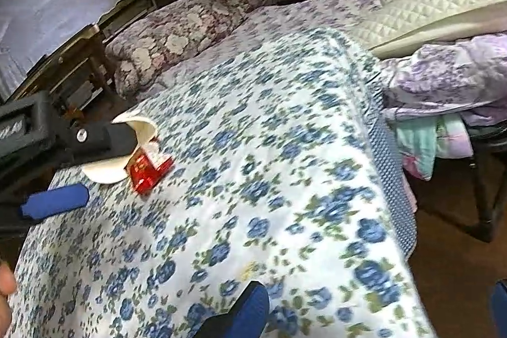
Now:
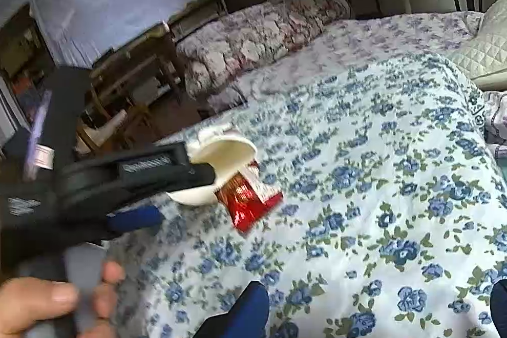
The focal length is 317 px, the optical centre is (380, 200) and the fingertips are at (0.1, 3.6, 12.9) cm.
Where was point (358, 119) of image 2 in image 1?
[243, 91]
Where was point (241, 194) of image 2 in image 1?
[139, 164]
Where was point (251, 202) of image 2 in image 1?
[147, 169]
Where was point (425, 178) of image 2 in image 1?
[283, 130]
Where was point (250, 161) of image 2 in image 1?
[151, 137]
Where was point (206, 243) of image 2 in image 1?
[117, 212]
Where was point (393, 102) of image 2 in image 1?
[274, 72]
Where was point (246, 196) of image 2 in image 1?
[143, 164]
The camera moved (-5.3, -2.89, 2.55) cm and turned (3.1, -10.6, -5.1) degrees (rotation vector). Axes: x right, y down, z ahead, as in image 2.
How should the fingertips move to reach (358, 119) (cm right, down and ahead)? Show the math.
Same point in image 1: (243, 91)
Lens distortion: too large to triangulate
Depth ≈ 28.6 cm
Right of the camera ≈ -2.0 cm
Down from the camera ≈ -7.5 cm
Offset = (right, down, depth) - fingertips = (-2.0, -7.5, 28.6) - (0.1, 3.6, 12.9) = (-2.1, -11.1, 15.7) cm
If I closed now, would that point be between the fingertips? no
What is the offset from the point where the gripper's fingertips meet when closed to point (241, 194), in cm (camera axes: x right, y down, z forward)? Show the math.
Same point in image 1: (139, 164)
Lens distortion: too large to triangulate
Depth ≈ 20.9 cm
Right of the camera ≈ -9.8 cm
Down from the camera ≈ -0.4 cm
Offset = (right, down, depth) - fingertips = (-9.8, -0.4, 20.9) - (0.1, 3.6, 12.9) = (-9.9, -4.0, 8.0) cm
If I closed now, would that point be between the fingertips? no
